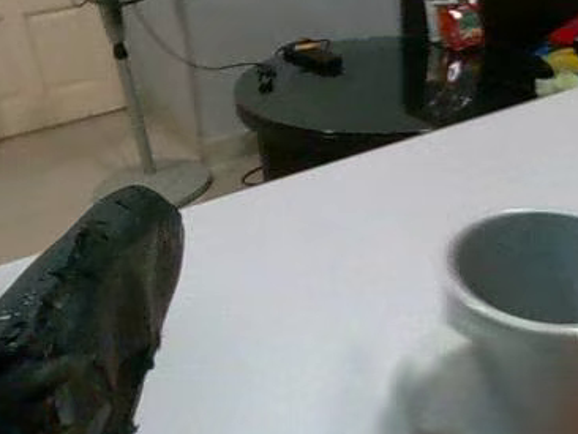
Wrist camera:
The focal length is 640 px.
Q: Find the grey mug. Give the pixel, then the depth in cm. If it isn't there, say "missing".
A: (526,347), 23.0 centimetres
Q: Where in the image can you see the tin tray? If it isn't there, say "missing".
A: missing
